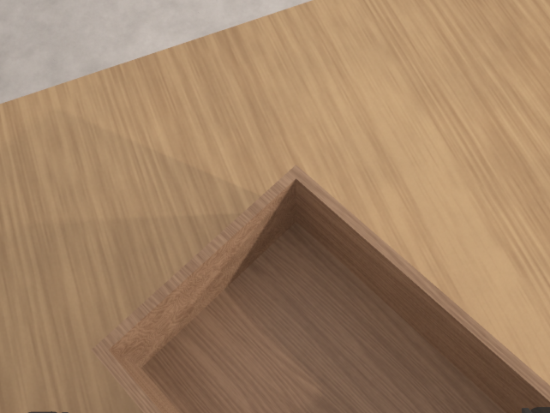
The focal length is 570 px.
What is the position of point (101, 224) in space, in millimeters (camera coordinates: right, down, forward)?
(-151, 16, 496)

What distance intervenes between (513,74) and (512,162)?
0.10 m

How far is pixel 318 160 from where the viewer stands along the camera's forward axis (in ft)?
1.68

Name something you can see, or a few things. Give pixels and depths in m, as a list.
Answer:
- bin (313, 335): 0.448 m

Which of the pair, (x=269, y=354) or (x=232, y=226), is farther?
(x=269, y=354)

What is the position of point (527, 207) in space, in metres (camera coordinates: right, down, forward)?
(0.217, 0.001, 0.487)

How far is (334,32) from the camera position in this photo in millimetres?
571

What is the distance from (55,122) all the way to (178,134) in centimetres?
12.0

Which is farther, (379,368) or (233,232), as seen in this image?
(379,368)

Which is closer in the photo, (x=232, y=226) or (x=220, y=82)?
(x=232, y=226)

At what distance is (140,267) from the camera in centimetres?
47.9

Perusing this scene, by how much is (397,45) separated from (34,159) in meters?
0.36

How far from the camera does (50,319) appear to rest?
0.46 metres

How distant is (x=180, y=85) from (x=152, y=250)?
0.557ft

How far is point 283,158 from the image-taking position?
515mm

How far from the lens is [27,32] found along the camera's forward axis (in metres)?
1.53

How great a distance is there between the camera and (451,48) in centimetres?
55.7

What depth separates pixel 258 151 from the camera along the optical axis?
51.9 cm
